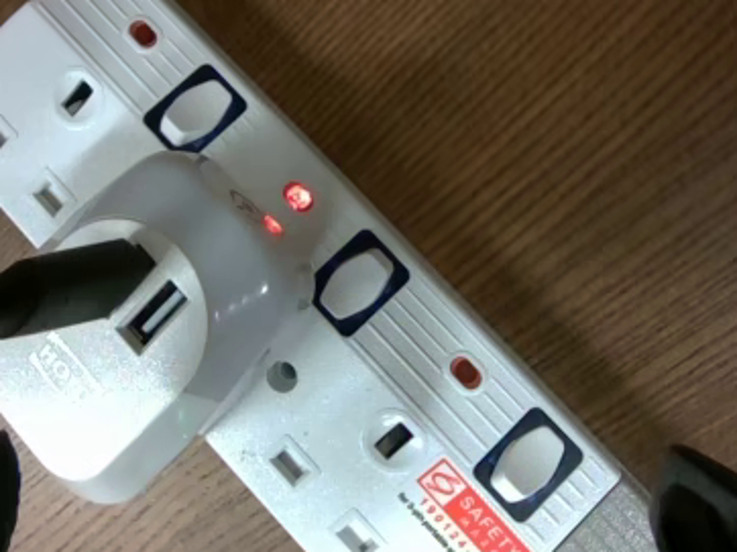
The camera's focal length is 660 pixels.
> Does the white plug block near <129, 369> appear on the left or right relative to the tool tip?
left
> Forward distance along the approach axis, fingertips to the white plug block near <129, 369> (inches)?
1.1 inches
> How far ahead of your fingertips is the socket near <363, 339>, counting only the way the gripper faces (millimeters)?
52 millimeters
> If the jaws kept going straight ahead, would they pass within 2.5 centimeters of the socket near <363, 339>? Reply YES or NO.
YES
